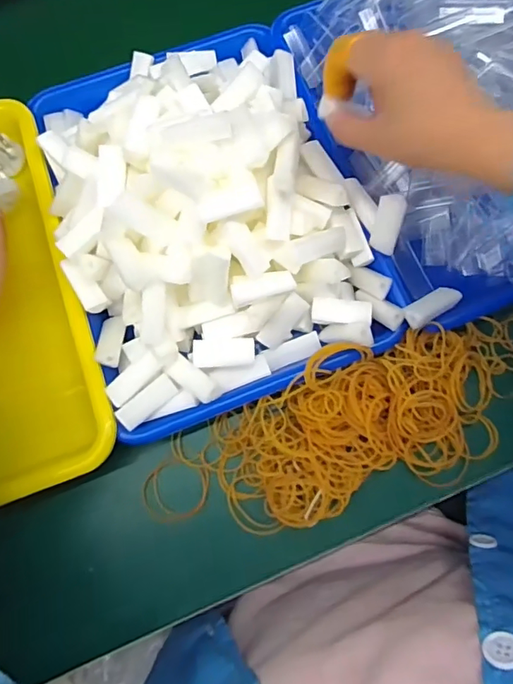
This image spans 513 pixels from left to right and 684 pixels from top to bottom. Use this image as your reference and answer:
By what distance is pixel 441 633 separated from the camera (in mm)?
283

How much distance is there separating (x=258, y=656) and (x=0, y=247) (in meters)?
0.346

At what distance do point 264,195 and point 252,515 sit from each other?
24.0cm

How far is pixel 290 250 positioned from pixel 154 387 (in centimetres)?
14.5

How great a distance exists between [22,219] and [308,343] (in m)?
0.276

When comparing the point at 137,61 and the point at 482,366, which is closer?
the point at 482,366

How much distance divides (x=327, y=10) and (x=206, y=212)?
263mm

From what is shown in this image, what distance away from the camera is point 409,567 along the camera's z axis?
1.328 feet

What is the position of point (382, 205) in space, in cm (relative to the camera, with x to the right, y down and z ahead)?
(9.4, -10.2, 35.3)

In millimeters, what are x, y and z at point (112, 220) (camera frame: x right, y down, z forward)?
(-102, -87, 350)

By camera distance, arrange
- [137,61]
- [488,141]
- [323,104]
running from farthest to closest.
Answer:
1. [137,61]
2. [323,104]
3. [488,141]

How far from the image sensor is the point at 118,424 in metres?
0.374

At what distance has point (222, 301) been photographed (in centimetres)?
36.2

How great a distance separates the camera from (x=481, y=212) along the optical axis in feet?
1.215

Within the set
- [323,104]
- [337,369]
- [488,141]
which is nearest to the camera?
[488,141]

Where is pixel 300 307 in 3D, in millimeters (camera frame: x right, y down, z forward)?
(35, -28, 377)

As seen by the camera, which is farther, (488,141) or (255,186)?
(255,186)

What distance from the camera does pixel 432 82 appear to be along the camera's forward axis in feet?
0.910

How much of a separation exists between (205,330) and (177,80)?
0.637 feet

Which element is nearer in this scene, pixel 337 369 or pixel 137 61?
pixel 337 369

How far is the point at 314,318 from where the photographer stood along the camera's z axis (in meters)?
0.377

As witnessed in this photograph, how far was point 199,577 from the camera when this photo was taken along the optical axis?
1.351ft

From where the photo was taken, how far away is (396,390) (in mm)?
362
